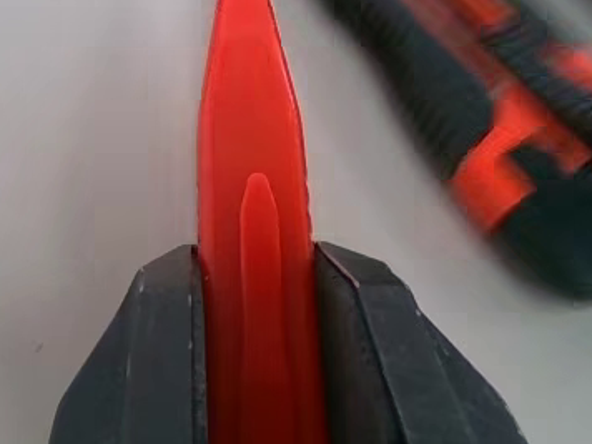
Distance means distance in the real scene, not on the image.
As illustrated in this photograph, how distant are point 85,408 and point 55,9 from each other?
10.0 cm

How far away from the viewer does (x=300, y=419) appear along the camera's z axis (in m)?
0.081

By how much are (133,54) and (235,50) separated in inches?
1.19

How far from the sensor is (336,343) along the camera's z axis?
0.081 m

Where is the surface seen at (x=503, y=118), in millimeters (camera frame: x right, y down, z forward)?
(36, -18, 121)

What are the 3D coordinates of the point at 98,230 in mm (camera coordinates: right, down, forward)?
(-32, 1, 105)

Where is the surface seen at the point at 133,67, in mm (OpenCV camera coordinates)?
(-32, -31, 127)

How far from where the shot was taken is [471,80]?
125 mm

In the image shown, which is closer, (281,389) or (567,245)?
(281,389)

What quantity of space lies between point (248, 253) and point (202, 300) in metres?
0.012

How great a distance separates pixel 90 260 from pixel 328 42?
0.226 ft

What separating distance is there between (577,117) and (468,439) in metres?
0.076

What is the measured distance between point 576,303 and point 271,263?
0.057m

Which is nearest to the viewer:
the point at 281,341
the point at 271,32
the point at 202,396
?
the point at 202,396

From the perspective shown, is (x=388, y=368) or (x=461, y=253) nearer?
(x=388, y=368)

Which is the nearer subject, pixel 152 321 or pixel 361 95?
pixel 152 321

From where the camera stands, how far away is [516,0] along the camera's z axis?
13.7cm

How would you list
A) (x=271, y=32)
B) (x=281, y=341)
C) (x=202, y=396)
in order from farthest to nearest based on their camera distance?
1. (x=271, y=32)
2. (x=281, y=341)
3. (x=202, y=396)

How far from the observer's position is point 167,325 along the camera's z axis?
0.240ft

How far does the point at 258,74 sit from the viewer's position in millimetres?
107

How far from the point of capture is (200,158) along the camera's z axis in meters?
0.100

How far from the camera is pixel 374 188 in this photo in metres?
0.120

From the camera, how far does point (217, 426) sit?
3.14 inches
